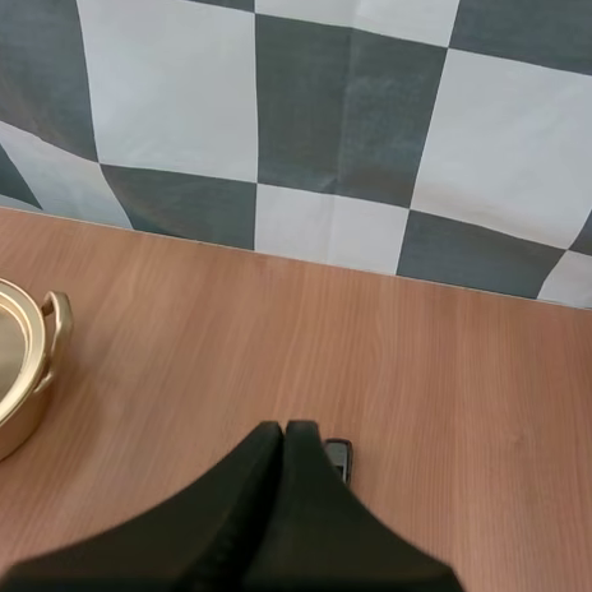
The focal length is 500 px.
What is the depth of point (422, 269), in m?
0.535
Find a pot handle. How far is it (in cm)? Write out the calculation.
Position in the image: (56, 305)
Endpoints: (51, 382), (58, 293)
Size in the image = sqrt((58 - 51)**2 + (382 - 293)**2) = 89 px
Actual size ~ 6.8 cm
Distance = focal length * actual size / size in the image = 500 * 6.8 / 89 = 38.2 cm
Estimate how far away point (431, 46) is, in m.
0.379
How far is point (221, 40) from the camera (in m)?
0.405
